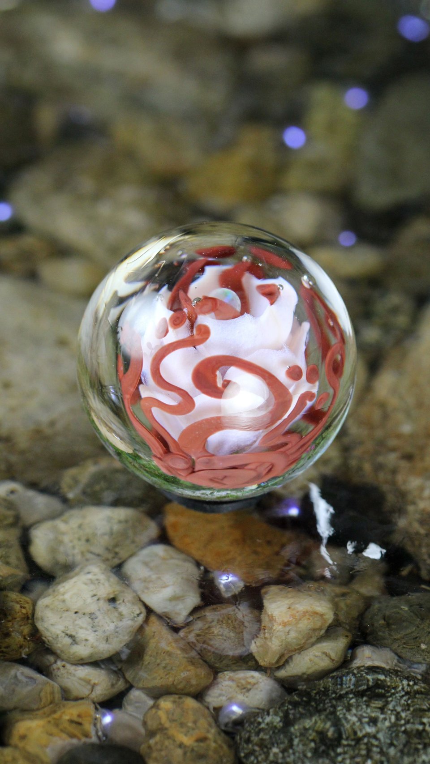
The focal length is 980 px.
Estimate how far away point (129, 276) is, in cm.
13.4
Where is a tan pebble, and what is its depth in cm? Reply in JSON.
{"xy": [165, 662], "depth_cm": 12.9}
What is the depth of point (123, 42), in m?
0.26
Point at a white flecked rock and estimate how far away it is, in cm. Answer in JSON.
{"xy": [89, 537], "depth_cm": 14.5}
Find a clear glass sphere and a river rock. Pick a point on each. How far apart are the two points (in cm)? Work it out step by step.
Clear glass sphere: at (216, 362), depth ≈ 12.6 cm
River rock: at (235, 543), depth ≈ 14.5 cm
Gap in the image plane ≈ 2.7 cm
Depth gap = 14.5 - 12.6 = 1.9 cm
Distance = sqrt(gap in the image plane^2 + depth gap^2) = sqrt(2.7^2 + 1.9^2) = 3.3 cm
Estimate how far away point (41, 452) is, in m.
0.16
